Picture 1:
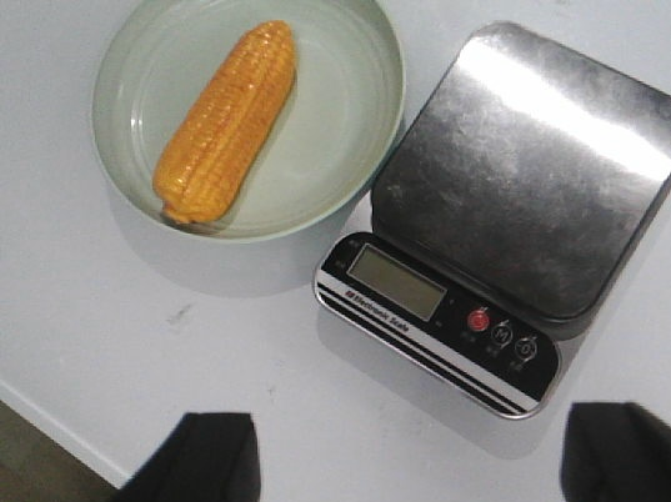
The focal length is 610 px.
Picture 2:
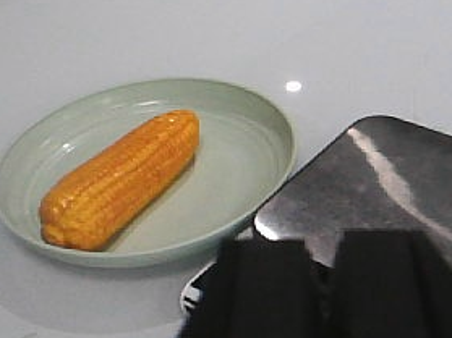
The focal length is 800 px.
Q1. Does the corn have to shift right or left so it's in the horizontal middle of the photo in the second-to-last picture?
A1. right

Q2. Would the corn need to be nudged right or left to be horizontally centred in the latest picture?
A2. right

